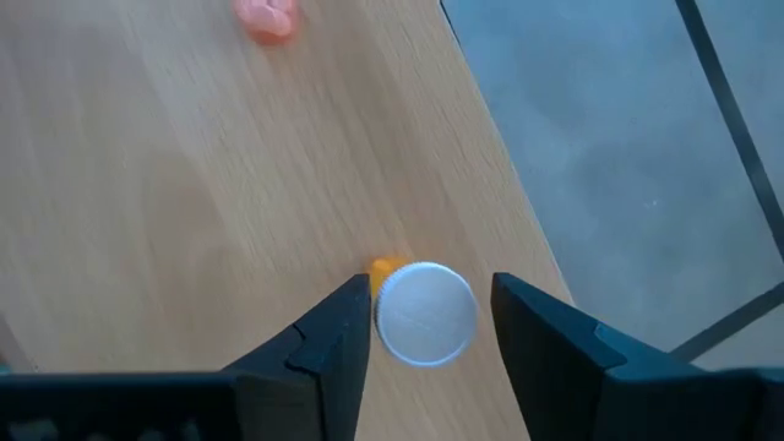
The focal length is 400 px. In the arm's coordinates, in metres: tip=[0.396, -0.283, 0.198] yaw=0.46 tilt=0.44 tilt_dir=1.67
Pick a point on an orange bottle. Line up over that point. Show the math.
Orange bottle: pixel (422, 311)
Where the gripper would land: (437, 288)
Error right in the picture ≈ -0.007 m
Error up in the picture ≈ -0.004 m
Picture right, in the arm's axes = (cos(yaw), sin(yaw)) = (cos(0.46), sin(0.46)) = (0.896, 0.444)
Picture up, in the arm's axes = (-sin(yaw), cos(yaw)) = (-0.444, 0.896)
Move = error right × picture right + error up × picture up = -0.007 × (0.896, 0.444) + (-0.004) × (-0.444, 0.896) = (-0.004, -0.007) m
Target = tip + move = (0.396, -0.283) + (-0.004, -0.007) = (0.392, -0.290) m
Distance to move = √((-0.004)² + (-0.007)²) = 0.008 m
Lined up before the move (within 0.02 m)? 0.008 < 0.02, so yes
